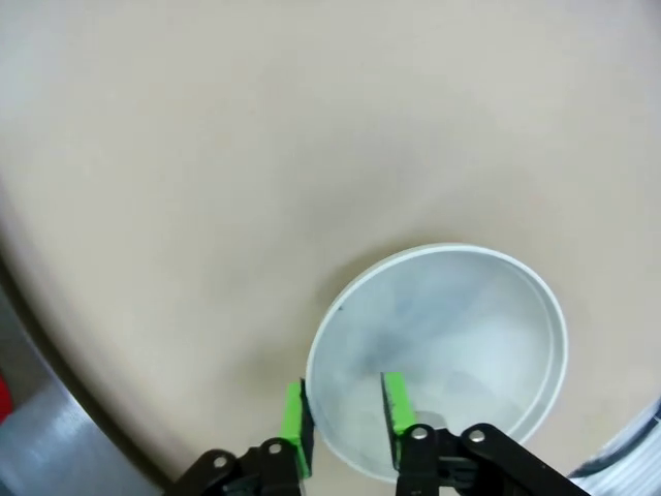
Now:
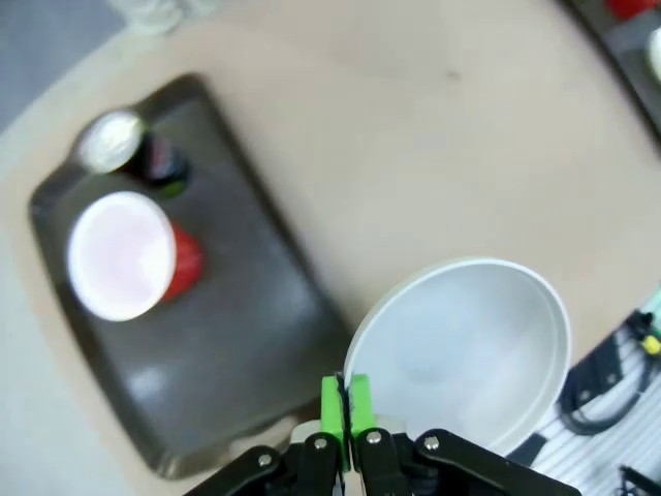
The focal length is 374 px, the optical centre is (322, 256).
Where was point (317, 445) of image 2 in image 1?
on the gripper
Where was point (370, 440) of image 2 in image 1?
on the gripper
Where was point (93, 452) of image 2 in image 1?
out of view
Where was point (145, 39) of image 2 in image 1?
out of view
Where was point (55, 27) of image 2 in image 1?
out of view
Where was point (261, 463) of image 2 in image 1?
on the gripper
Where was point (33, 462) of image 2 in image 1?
out of view
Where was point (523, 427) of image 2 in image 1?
moved
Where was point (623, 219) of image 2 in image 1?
out of view
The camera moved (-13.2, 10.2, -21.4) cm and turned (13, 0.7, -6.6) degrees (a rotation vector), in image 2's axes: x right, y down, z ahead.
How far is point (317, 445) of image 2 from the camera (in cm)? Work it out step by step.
Match in image 1: it moves with the camera, so can't triangulate
Depth: about 9.4 cm
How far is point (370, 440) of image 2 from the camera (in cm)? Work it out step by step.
Match in image 1: it moves with the camera, so can't triangulate
Depth: about 9.2 cm
